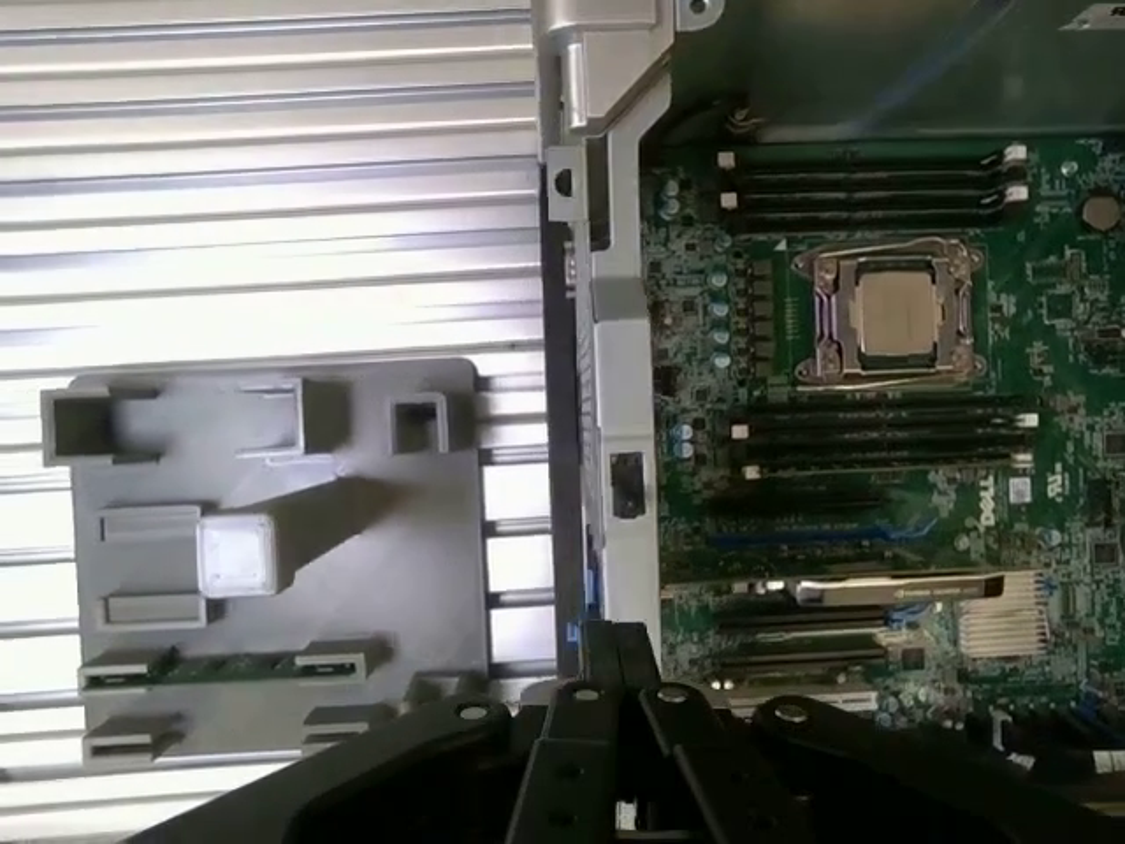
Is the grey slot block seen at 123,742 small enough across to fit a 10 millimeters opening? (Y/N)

N.

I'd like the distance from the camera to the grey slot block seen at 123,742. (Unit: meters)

0.35 meters.

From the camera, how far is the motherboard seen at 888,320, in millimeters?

354 millimeters.

